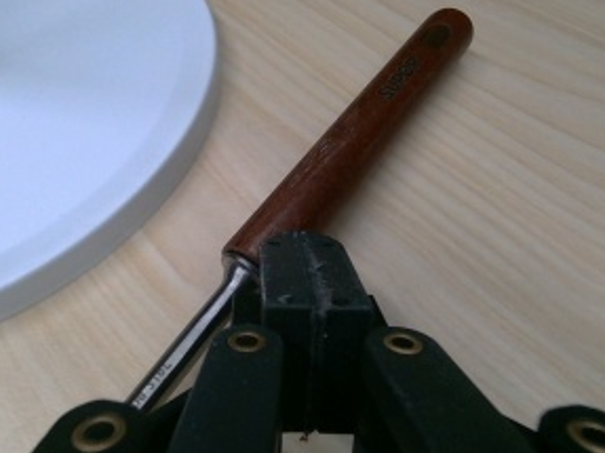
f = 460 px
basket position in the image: Not in view.
